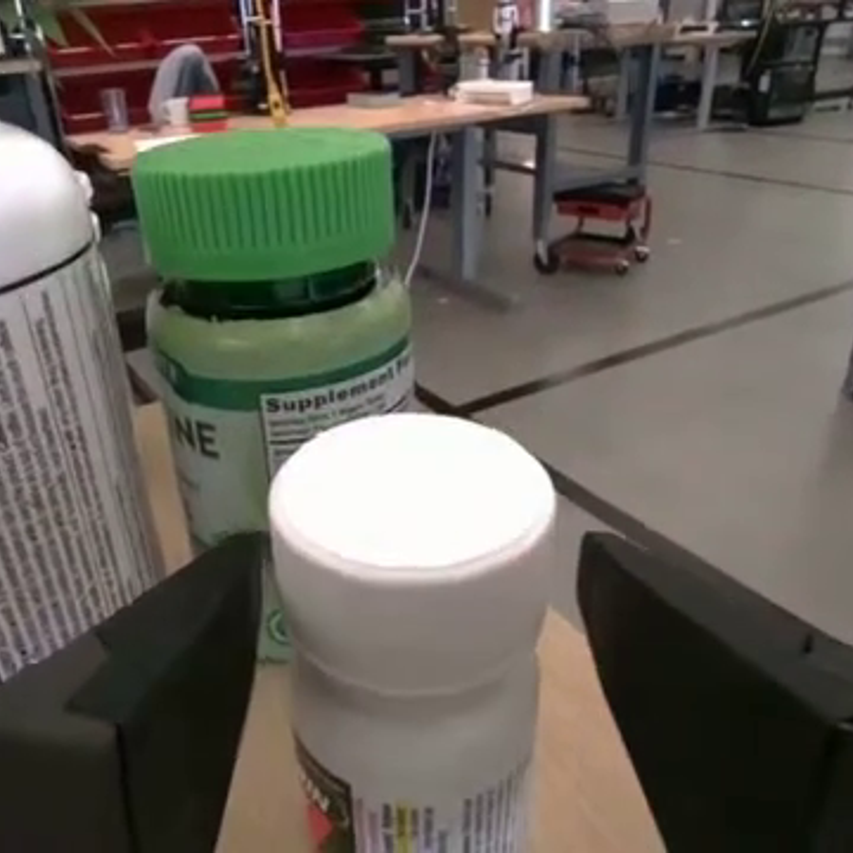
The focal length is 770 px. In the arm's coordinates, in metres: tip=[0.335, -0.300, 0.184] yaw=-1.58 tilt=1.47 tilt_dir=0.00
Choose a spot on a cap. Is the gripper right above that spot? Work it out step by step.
Cap: at (264, 202)
Spot straight below the gripper: (418, 560)
Error right in the picture ≈ -0.020 m
Error up in the picture ≈ 0.025 m
Picture right, in the arm's axes = (cos(yaw), sin(yaw)) = (cos(-1.58), sin(-1.58)) = (-0.009, -1.000)
Picture up, in the arm's axes = (-sin(yaw), cos(yaw)) = (1.000, -0.009)
Move = error right × picture right + error up × picture up = -0.020 × (-0.009, -1.000) + 0.025 × (1.000, -0.009) = (0.025, 0.020) m
Goal = tip + move = (0.335, -0.300) + (0.025, 0.020) = (0.360, -0.280) m
Distance to move = √(0.025² + 0.020²) = 0.032 m
Lined up (within 0.02 m)? 0.032 ≥ 0.02, so no
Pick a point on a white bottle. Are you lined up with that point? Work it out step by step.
White bottle: at (413, 505)
Spot straight below the gripper: (418, 560)
Error right in the picture ≈ -0.002 m
Error up in the picture ≈ -0.017 m, after correcting for the viewing angle (in raw pixels, the point is above the landing spot)
Picture right, in the arm's axes = (cos(yaw), sin(yaw)) = (cos(-1.58), sin(-1.58)) = (-0.009, -1.000)
Picture up, in the arm's axes = (-sin(yaw), cos(yaw)) = (1.000, -0.009)
Move = error right × picture right + error up × picture up = -0.002 × (-0.009, -1.000) + (-0.017) × (1.000, -0.009) = (-0.017, 0.002) m
Goal = tip + move = (0.335, -0.300) + (-0.017, 0.002) = (0.318, -0.298) m
Distance to move = √((-0.017)² + 0.002²) = 0.017 m
Lined up (within 0.02 m)? 0.017 < 0.02, so yes
